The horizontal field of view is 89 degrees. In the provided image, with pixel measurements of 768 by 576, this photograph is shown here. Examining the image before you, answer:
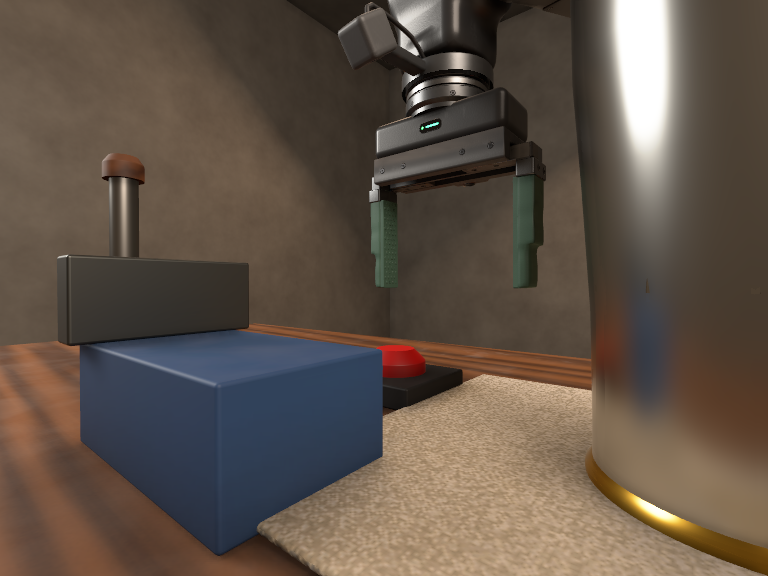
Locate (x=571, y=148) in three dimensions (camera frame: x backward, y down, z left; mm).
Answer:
(-2232, -792, -1065)

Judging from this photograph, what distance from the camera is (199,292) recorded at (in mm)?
267

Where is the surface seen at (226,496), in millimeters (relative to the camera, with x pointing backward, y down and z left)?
(-135, 72, 54)

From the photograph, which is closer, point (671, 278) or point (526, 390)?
point (671, 278)

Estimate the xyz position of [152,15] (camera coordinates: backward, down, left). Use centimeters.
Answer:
(-173.3, -120.1, 102.0)

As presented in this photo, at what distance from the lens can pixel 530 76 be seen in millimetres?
2372

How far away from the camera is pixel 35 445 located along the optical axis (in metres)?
0.229

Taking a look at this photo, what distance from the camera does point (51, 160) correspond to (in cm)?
146.6

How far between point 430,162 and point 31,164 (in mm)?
1768

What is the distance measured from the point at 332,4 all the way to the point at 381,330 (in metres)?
2.125

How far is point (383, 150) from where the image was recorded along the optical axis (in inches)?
12.40

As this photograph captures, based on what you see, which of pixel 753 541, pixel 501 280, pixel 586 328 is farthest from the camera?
pixel 501 280

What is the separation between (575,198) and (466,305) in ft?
3.026

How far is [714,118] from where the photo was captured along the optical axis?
0.124 m

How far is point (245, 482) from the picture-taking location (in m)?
0.141

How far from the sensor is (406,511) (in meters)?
0.153

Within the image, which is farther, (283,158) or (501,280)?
(501,280)

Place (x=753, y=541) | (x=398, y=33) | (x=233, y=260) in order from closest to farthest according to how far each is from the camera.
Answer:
(x=753, y=541)
(x=398, y=33)
(x=233, y=260)

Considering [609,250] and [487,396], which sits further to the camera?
[487,396]

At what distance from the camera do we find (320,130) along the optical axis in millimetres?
2499

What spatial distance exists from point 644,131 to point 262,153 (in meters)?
2.273

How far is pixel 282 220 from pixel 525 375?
2068 mm

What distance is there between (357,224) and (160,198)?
1.298 meters
